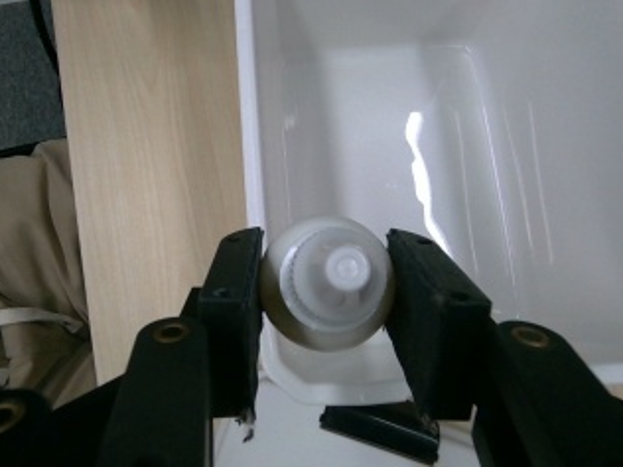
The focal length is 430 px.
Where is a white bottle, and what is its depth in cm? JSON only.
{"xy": [326, 286], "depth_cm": 8.5}
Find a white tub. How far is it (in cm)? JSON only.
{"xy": [460, 117], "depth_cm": 31.4}
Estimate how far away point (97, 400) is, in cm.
6.4
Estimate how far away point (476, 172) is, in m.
0.306
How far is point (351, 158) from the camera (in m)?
0.311
